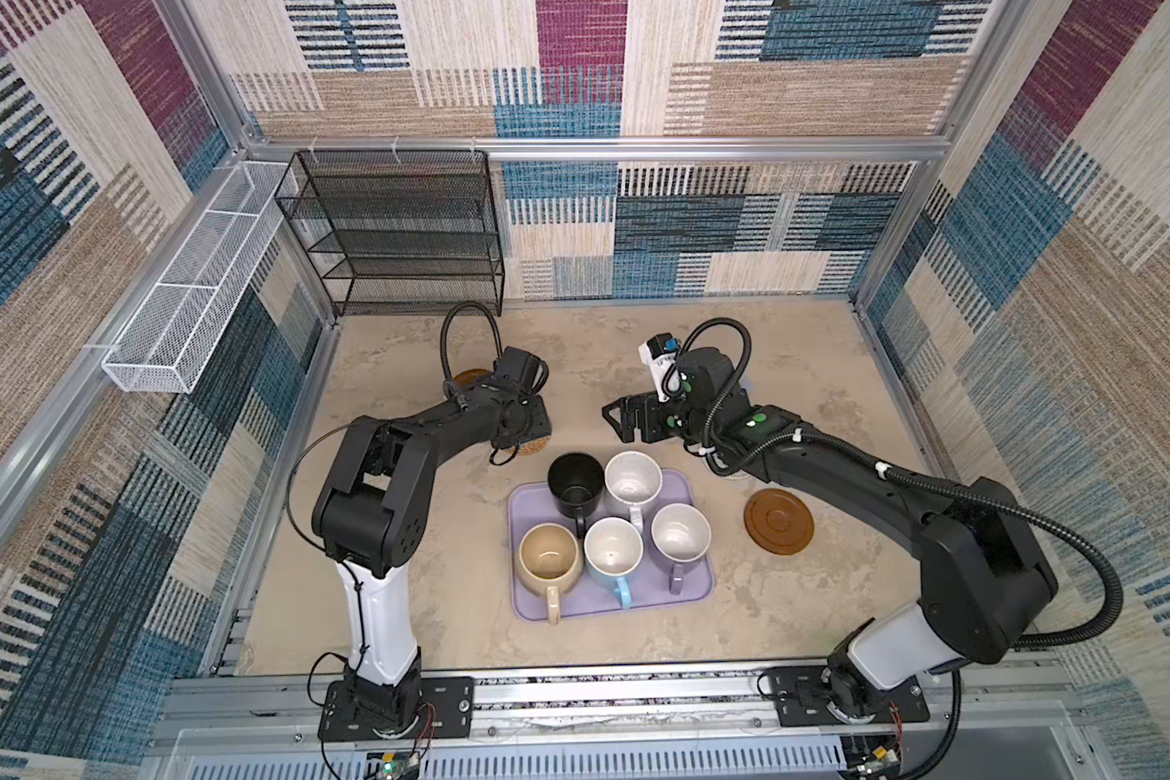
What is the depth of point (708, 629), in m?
0.816
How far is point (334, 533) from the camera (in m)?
0.525
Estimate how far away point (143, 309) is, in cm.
69.1
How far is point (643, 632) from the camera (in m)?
0.815
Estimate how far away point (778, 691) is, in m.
0.753
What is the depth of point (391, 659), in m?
0.622
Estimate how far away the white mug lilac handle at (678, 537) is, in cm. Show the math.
Physical size ≈ 10.6 cm
Edges: (659, 568), (696, 506)
Size in the image = sqrt((696 - 659)^2 + (568 - 506)^2) = 72 px
Focal length ≈ 560 px
Depth = focal length * physical size / size in the image = 560 * 10.6 / 72 = 82.4 cm
